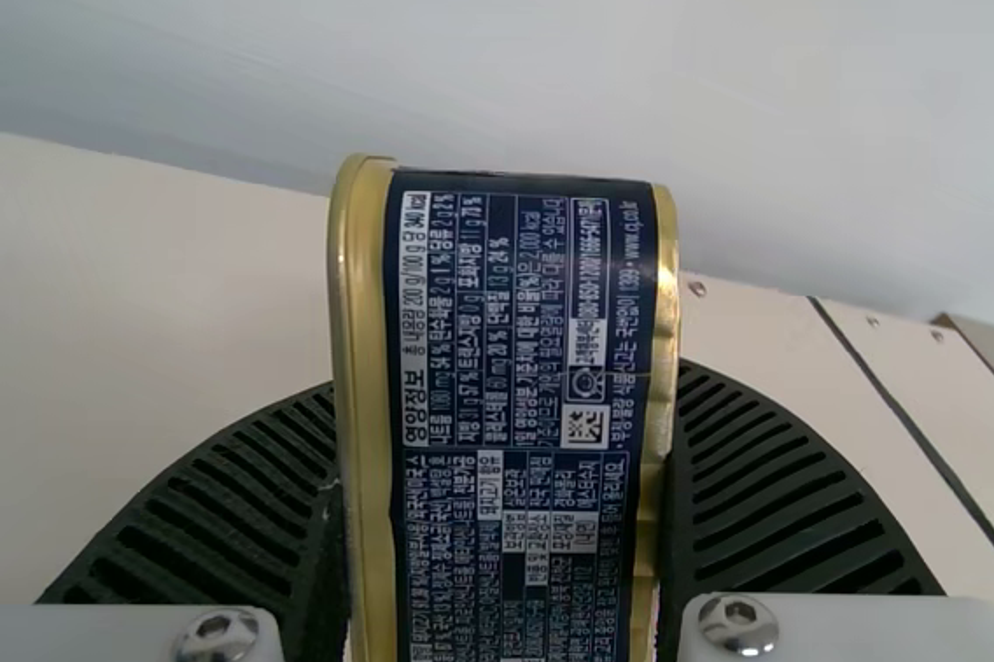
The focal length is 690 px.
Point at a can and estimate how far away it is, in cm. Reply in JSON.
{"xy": [508, 309], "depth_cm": 9.3}
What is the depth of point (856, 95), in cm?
43.8
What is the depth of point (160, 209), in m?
0.271
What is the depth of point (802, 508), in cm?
9.1
